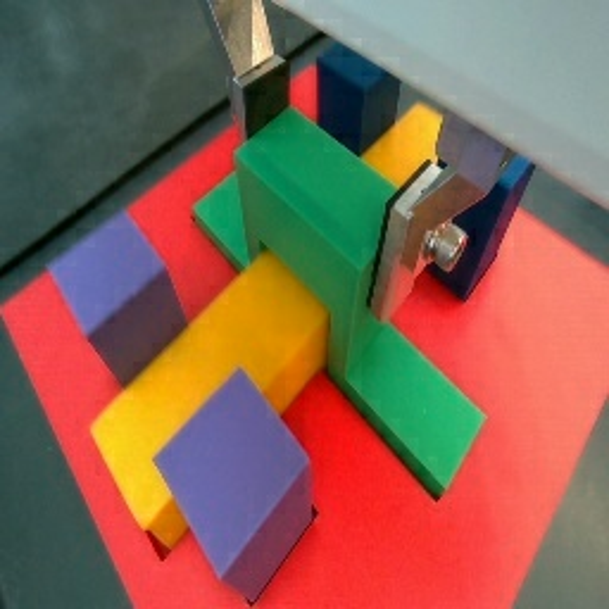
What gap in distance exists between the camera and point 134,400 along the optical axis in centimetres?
13.4

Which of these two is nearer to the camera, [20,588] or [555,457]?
[555,457]

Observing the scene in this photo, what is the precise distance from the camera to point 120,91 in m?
0.300

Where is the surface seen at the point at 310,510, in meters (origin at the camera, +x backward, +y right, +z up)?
(-0.126, 0.004, -0.052)

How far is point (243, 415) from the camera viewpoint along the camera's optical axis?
0.101 metres

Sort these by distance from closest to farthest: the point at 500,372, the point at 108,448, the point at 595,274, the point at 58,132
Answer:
the point at 108,448 < the point at 500,372 < the point at 595,274 < the point at 58,132

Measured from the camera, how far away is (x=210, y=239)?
7.97 inches

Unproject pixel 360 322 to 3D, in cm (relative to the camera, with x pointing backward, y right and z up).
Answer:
(-14.1, 2.4, -0.4)

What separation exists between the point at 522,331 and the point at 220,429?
14.6 cm

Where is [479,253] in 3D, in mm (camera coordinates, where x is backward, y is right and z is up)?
(-158, 77, 17)

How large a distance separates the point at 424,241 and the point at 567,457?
0.314 feet

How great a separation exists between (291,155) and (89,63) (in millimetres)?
241

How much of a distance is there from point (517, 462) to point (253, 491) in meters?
0.112

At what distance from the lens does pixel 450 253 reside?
0.375ft

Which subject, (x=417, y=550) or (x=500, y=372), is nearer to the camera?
(x=417, y=550)

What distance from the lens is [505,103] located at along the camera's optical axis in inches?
2.40

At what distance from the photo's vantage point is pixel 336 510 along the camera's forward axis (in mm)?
141

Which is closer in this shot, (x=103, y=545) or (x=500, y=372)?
(x=500, y=372)

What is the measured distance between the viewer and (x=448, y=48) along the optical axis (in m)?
0.063

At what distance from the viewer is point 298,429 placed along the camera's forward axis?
0.156 meters

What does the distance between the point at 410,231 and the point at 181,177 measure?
165 mm

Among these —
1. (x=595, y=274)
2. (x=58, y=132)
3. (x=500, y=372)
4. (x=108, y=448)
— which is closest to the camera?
(x=108, y=448)
